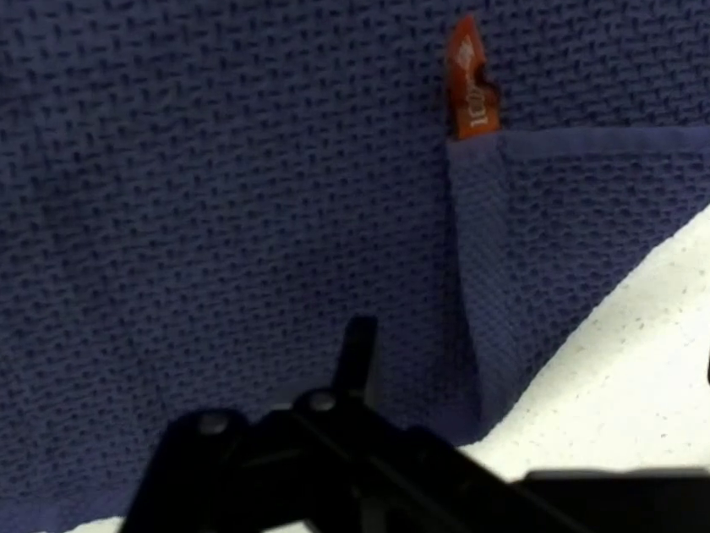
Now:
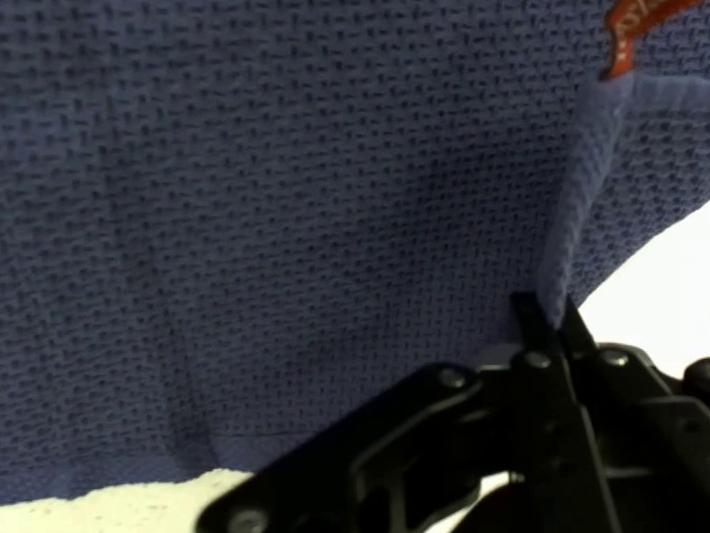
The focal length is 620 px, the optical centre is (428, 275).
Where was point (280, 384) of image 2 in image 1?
hidden
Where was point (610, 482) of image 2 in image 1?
on the gripper
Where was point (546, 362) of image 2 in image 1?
on the gripper
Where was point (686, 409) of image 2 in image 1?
on the gripper
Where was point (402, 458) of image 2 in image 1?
on the gripper
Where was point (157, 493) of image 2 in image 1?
out of view
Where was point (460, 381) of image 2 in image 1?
on the gripper
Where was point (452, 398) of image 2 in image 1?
on the gripper
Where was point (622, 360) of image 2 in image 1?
on the gripper
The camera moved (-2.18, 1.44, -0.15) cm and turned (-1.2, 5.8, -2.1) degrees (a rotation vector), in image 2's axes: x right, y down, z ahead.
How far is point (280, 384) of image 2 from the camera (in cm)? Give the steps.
In image 1: hidden, so can't triangulate
Depth: about 20.0 cm
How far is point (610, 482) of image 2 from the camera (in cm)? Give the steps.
In image 1: it moves with the camera, so can't triangulate
Depth: about 9.6 cm
